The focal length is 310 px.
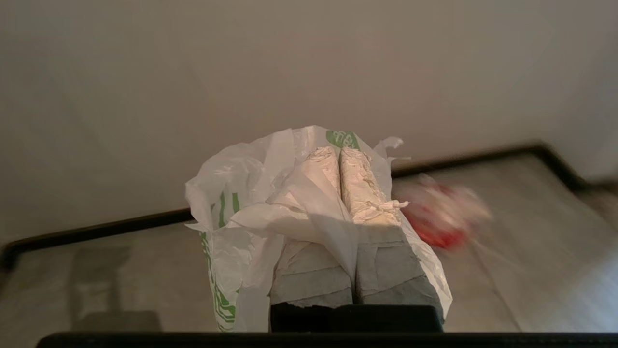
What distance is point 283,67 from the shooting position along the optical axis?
0.631 meters

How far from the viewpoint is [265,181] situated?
27.2 cm

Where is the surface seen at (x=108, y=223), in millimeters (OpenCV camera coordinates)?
(-577, 138, 887)

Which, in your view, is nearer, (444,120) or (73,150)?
(73,150)

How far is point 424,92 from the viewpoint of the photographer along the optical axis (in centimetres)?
74.0

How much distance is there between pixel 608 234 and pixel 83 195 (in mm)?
1343

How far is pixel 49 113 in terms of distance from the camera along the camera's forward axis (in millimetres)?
616

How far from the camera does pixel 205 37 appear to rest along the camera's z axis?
0.563m

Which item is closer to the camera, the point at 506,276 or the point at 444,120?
the point at 506,276

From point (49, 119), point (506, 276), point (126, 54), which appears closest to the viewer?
point (126, 54)

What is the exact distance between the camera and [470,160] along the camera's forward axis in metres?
0.962

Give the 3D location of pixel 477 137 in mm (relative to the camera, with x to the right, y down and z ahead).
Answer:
(490, -108, 895)

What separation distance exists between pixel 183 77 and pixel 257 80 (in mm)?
144

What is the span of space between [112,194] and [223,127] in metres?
0.367

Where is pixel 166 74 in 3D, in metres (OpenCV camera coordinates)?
(-0.278, -0.196, 0.599)

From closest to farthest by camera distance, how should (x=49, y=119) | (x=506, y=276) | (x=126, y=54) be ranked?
(x=126, y=54), (x=49, y=119), (x=506, y=276)

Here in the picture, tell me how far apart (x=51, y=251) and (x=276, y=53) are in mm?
871

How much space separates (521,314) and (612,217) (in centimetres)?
41.1

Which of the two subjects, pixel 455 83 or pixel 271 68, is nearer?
pixel 271 68

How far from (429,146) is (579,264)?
17.65 inches

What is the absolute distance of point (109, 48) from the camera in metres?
0.547

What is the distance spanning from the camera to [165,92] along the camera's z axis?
0.627 metres

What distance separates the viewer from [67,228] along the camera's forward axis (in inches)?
34.25
